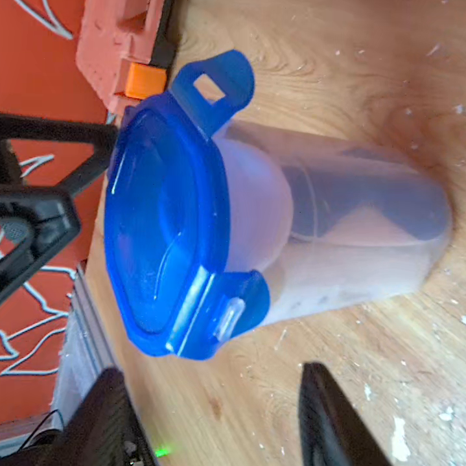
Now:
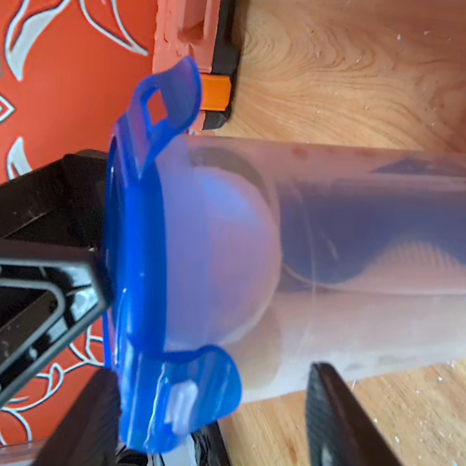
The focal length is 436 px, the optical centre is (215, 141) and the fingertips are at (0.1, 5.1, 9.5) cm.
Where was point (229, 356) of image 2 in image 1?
[264, 280]
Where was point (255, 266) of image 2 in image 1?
[277, 216]
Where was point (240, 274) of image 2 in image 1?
[270, 221]
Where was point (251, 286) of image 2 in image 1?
[274, 230]
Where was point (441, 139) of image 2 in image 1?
[369, 136]
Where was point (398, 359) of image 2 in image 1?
[351, 295]
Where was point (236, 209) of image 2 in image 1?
[268, 173]
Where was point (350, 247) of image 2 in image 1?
[335, 207]
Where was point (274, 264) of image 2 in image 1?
[289, 215]
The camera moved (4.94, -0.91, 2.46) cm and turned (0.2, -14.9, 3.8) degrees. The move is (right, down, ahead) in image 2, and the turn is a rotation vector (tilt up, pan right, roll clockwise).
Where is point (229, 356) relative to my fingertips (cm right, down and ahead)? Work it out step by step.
In image 1: (264, 280)
Lens distortion: small
Corrected for the turn = (264, 280) rotated by (-0.2, 14.9, -3.8) degrees = (395, 284)
Parallax in x = 395 - 229 = 166 px
Pixels from centre = 395 - 215 = 180 px
Depth = (focal length * move right - pixels from centre * move ahead) / parallax = (436 * 4.94 - 180 * 2.46) / 166 = (2153.84 - 442.8) / 166 = 1711.04 / 166 = 10.3 cm
Right of the camera ≈ 0.3 cm
Down from the camera ≈ 4.7 cm
From the fingertips = (right, down, depth) - fingertips = (0.3, 4.7, 10.3) - (0.1, 5.1, 9.5) = (0.2, -0.4, 0.8) cm
Is that point where the fingertips would close? maybe
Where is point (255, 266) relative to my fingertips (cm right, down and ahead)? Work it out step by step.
In image 1: (277, 216)
Lens distortion: small
Corrected for the turn = (277, 216) rotated by (-0.2, 14.9, -3.8) degrees = (405, 215)
Parallax in x = 405 - 255 = 150 px
Pixels from centre = 405 - 215 = 190 px
Depth = (focal length * move right - pixels from centre * move ahead) / parallax = (436 * 4.94 - 190 * 2.46) / 150 = (2153.84 - 467.4) / 150 = 1686.44 / 150 = 11.2 cm
Right of the camera ≈ 1.0 cm
Down from the camera ≈ 3.0 cm
From the fingertips = (right, down, depth) - fingertips = (1.0, 3.0, 11.2) - (0.1, 5.1, 9.5) = (0.9, -2.1, 1.7) cm
Is that point where the fingertips would close? no
